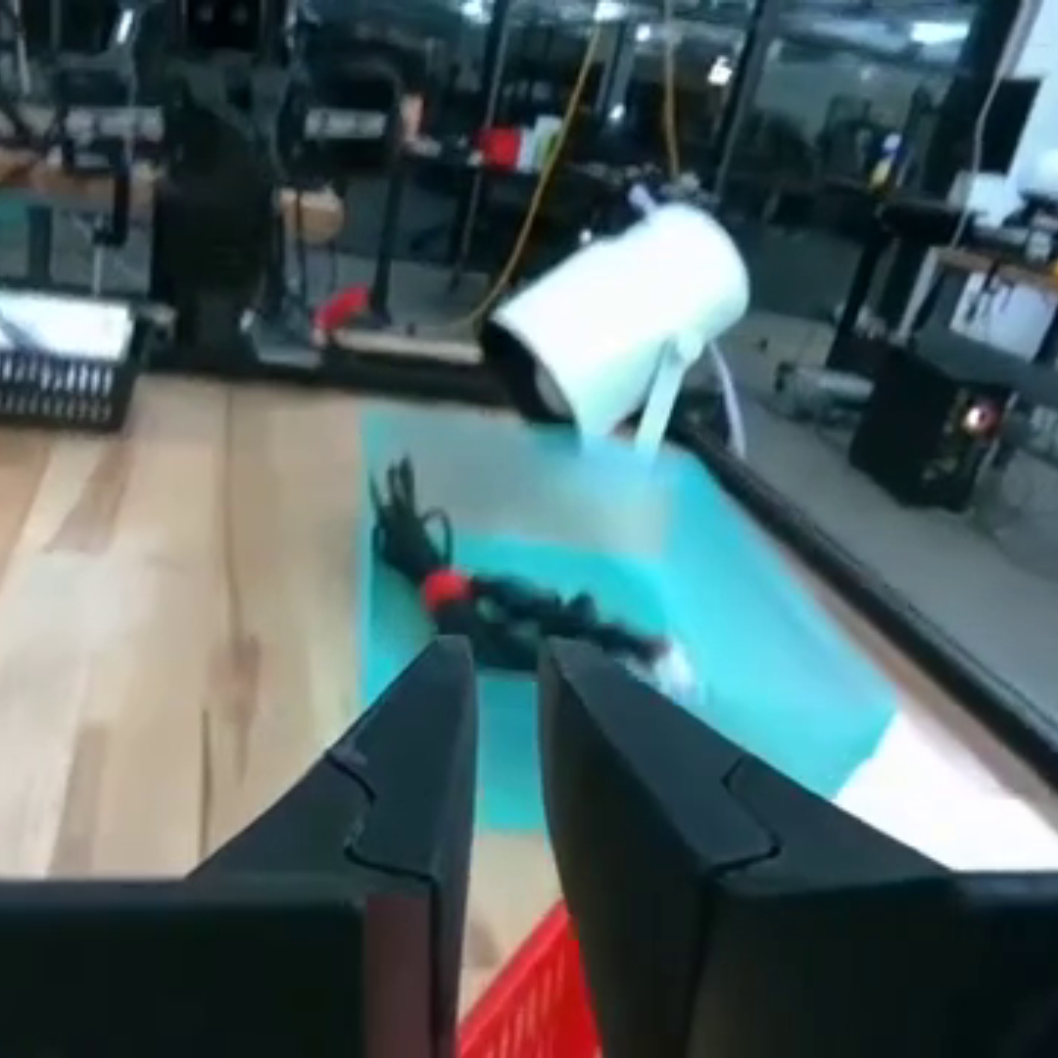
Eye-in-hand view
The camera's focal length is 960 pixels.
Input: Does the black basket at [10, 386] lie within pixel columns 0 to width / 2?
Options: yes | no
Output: yes
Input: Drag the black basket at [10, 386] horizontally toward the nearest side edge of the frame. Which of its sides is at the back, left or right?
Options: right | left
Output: right
